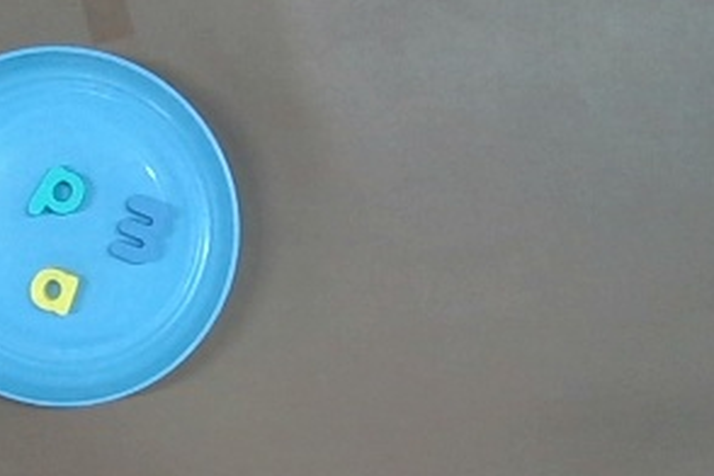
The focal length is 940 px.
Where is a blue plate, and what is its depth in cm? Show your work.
Pixel: (59, 219)
Endpoints: (60, 47), (60, 404)
Apparent size = 404 − 47 = 357 px
Physical size ≈ 19.8 cm
Depth = focal length × physical size ÷ apparent size = 940 × 19.8 ÷ 357 = 52.1 cm
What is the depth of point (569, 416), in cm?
56.4
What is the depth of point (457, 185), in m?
0.543
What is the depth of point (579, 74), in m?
0.535
